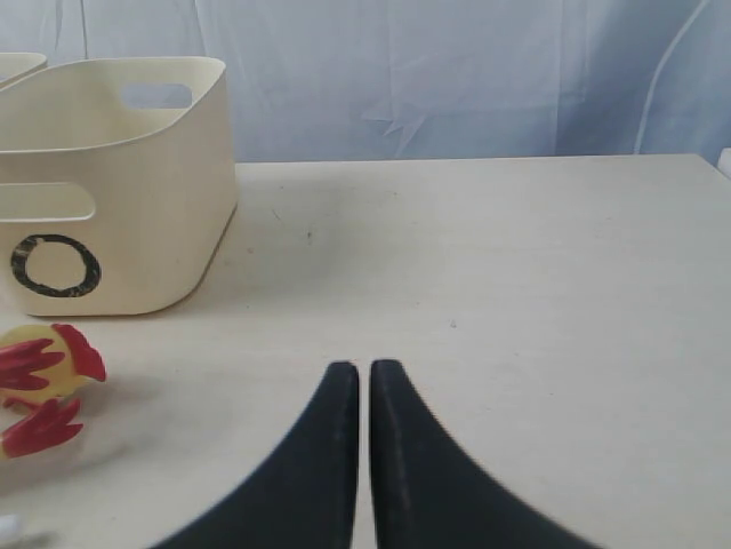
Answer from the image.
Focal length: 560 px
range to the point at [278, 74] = 75.0 centimeters.
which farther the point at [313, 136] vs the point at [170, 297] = The point at [313, 136].
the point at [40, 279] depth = 42.0 centimeters.
